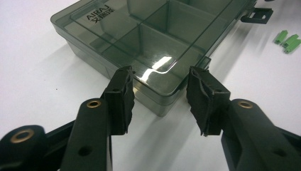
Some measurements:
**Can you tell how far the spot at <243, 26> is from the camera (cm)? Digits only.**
20

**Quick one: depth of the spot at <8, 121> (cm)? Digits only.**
14

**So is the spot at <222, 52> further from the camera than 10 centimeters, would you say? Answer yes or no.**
yes

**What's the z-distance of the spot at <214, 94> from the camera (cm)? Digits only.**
7

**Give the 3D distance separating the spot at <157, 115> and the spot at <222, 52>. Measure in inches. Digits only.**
4

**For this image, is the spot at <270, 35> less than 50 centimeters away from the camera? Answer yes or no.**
yes

